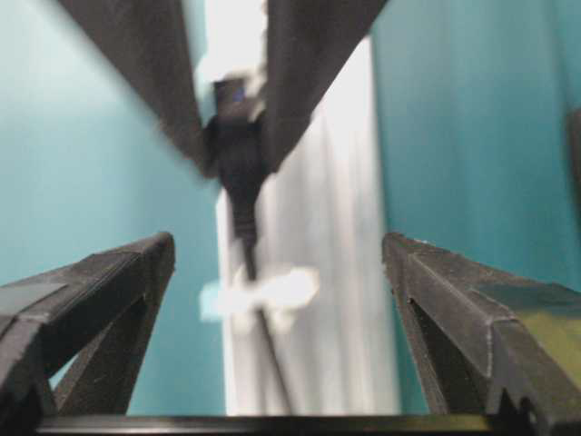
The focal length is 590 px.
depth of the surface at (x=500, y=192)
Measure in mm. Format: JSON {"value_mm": 260}
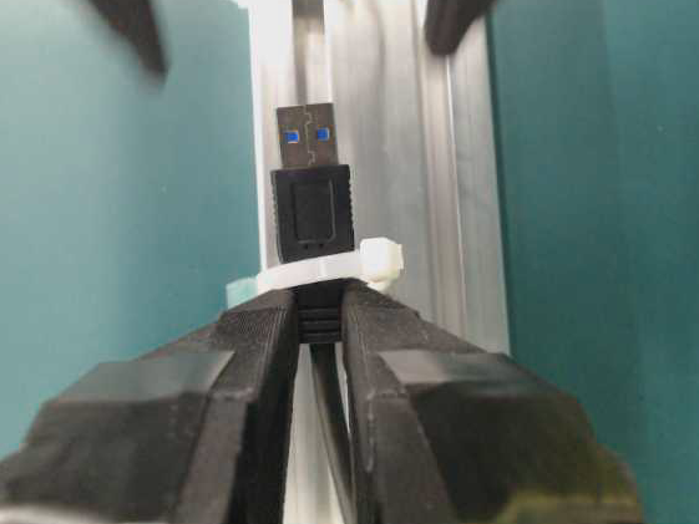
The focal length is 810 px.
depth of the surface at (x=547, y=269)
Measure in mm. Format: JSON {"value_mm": 232}
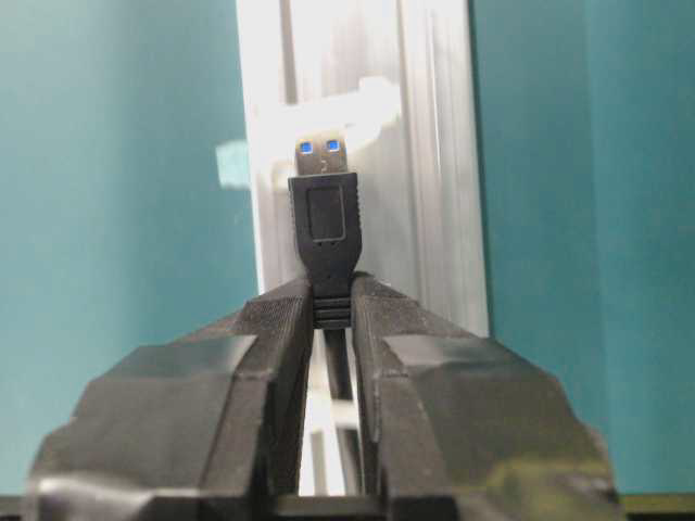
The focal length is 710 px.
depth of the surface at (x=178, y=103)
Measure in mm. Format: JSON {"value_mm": 206}
